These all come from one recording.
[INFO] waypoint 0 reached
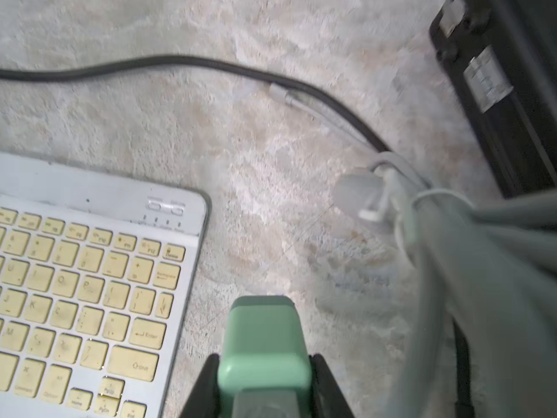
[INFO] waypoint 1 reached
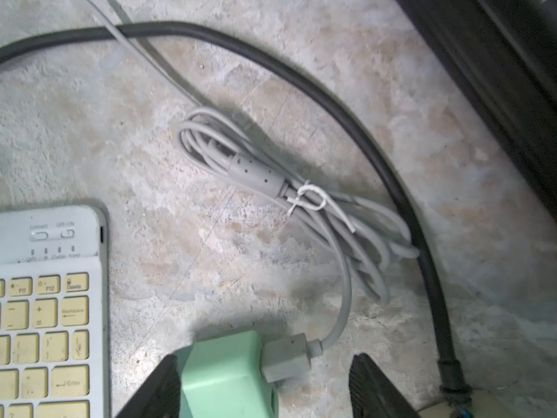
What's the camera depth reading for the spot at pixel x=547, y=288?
15.9 cm

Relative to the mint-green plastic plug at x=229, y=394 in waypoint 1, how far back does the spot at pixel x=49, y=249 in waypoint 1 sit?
3.6 cm

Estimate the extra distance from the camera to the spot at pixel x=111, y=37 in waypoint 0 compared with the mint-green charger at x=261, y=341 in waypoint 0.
14.7 cm

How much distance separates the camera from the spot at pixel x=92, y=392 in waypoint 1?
15.1 cm

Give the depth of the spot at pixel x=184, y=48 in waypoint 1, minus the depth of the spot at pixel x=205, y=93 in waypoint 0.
-5.1 cm

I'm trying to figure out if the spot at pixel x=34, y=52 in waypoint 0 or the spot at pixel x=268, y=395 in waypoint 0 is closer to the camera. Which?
the spot at pixel x=268, y=395 in waypoint 0

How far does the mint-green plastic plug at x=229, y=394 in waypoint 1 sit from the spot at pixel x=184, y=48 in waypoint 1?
17.9 cm

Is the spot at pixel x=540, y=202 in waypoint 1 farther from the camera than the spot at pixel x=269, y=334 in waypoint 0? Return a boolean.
true

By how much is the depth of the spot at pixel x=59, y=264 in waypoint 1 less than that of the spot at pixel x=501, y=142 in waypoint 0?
4.8 cm

